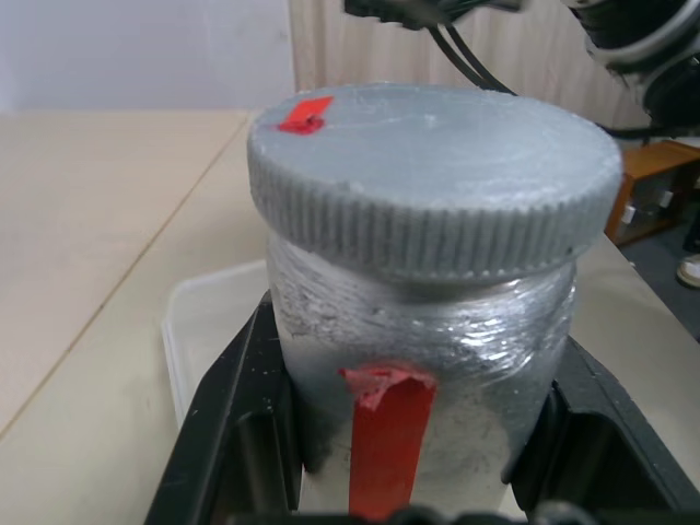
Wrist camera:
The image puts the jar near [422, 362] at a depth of 5.4 centimetres.
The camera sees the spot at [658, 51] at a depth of 24.6 centimetres.
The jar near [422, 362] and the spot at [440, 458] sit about 1.7 centimetres from each other.
